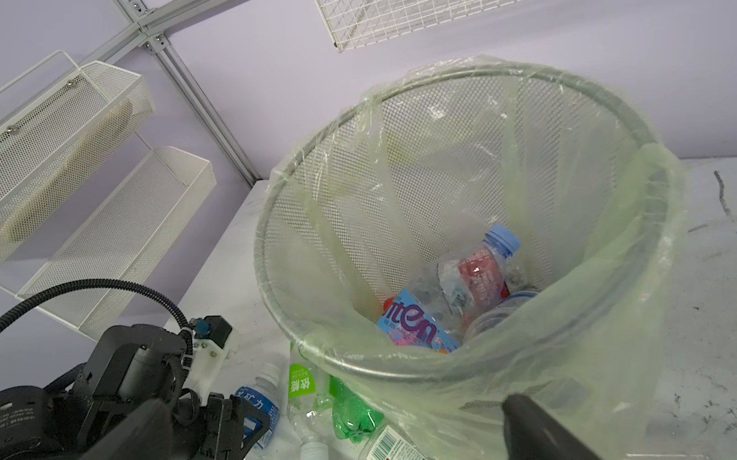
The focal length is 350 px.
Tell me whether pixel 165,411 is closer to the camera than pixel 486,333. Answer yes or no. Yes.
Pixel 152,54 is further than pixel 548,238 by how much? 30.4 cm.
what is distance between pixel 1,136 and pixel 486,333 68.0 cm.
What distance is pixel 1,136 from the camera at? 45.4 cm.
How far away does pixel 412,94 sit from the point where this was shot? 33.6 cm.
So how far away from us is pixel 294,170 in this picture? 32.3 cm.
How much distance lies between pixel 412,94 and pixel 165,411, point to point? 31.1 cm.
